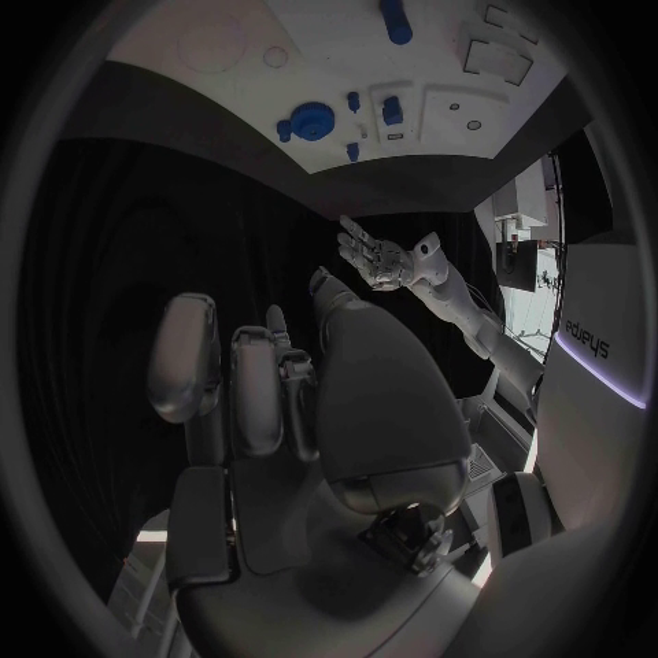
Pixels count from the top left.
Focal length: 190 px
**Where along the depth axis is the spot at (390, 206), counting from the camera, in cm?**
Roughly 60.0 centimeters.

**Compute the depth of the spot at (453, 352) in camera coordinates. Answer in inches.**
Roughly 44.9 inches.

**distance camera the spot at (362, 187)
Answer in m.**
Roughly 0.447 meters.

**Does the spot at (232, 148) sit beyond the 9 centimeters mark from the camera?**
Yep.

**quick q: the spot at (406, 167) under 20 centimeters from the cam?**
Nope.

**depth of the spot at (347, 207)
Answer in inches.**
Roughly 24.8 inches.

